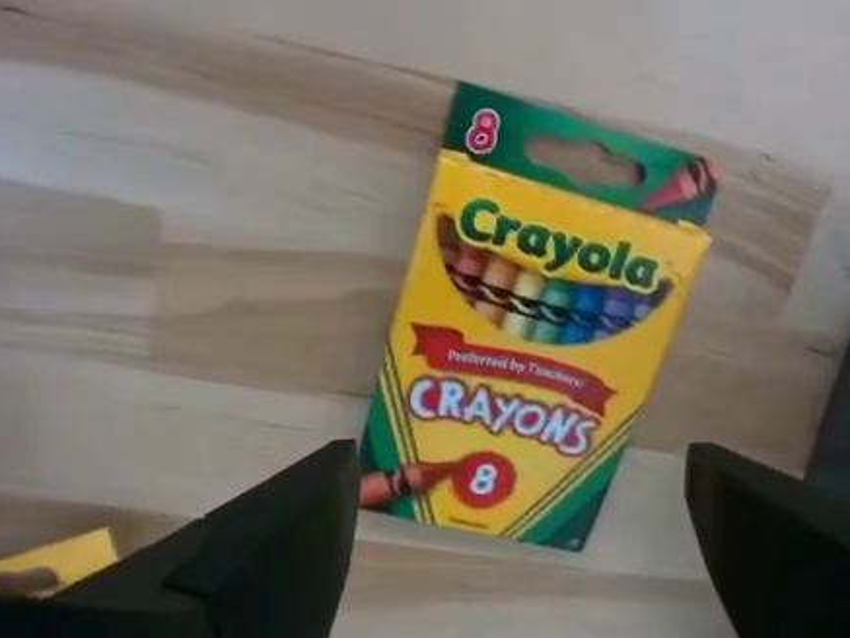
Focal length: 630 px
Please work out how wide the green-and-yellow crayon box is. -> 7.4cm
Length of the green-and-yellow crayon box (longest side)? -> 12.0cm
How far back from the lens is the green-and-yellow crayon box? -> 16.6cm
